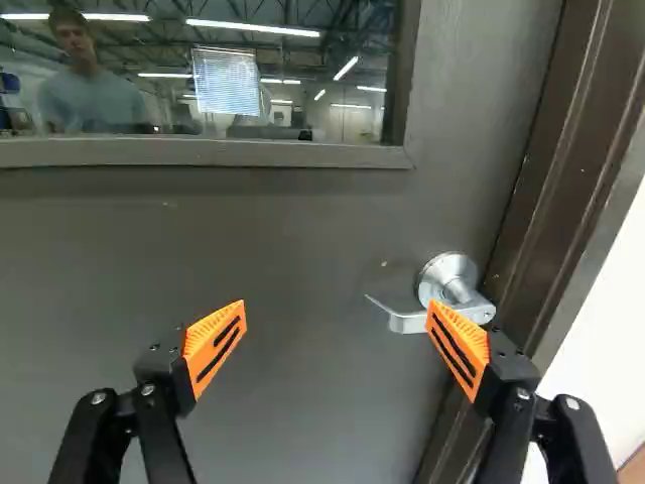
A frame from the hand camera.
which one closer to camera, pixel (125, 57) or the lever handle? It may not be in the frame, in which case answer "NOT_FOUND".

pixel (125, 57)

